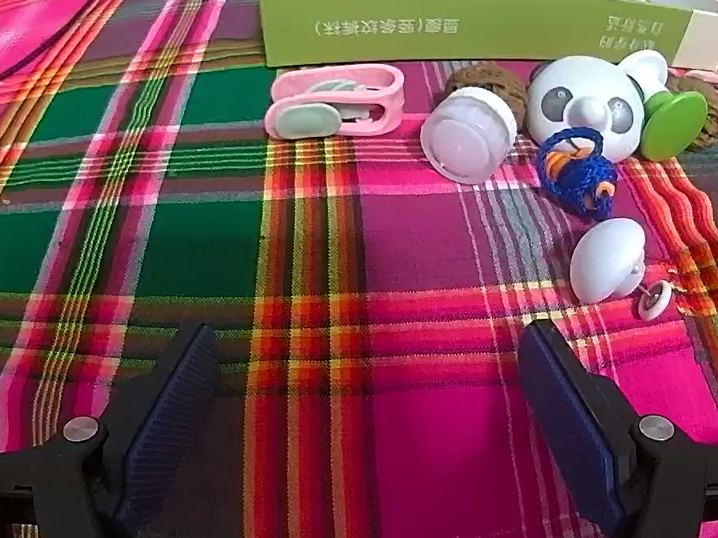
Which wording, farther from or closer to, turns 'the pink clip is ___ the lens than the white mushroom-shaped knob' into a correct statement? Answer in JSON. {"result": "farther from"}
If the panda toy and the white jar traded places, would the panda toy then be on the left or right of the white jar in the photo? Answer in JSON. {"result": "left"}
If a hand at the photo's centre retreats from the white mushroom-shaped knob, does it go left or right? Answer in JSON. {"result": "left"}
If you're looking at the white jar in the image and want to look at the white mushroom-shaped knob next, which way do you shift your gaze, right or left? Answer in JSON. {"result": "right"}
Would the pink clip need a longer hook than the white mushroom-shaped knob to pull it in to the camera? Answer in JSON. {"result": "yes"}
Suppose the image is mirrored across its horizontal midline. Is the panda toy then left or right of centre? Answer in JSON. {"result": "right"}
